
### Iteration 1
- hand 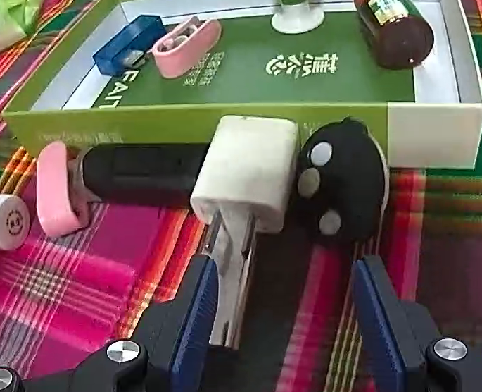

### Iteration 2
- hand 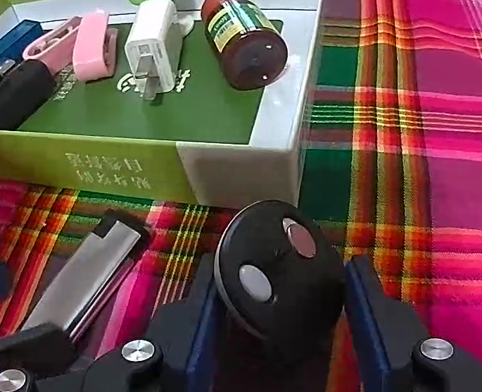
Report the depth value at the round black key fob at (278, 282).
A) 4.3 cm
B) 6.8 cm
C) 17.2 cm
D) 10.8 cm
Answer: D
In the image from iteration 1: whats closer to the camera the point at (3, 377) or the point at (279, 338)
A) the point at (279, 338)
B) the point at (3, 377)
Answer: B
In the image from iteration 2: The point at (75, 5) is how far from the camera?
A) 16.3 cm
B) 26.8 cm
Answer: B
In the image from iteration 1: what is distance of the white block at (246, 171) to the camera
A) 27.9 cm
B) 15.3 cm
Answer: B
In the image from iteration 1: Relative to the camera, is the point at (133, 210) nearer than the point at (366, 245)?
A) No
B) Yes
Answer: A
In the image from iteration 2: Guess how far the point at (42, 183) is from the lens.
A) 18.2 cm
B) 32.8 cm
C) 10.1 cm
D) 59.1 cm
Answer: A
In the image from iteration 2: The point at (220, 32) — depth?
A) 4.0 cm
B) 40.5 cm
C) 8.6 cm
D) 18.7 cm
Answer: D
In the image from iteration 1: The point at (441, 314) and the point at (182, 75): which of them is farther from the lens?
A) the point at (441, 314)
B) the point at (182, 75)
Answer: B
